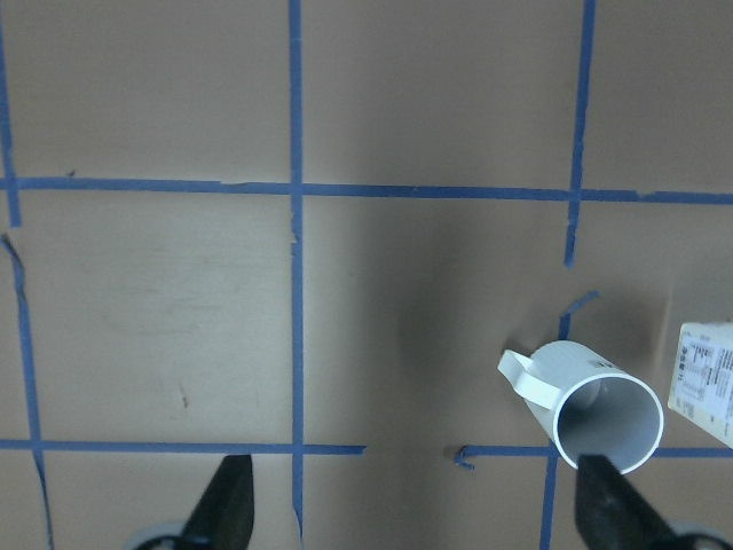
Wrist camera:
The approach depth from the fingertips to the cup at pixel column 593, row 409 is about 311 mm.
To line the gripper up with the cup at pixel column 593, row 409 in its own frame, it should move 187 mm to the right and 97 mm down.
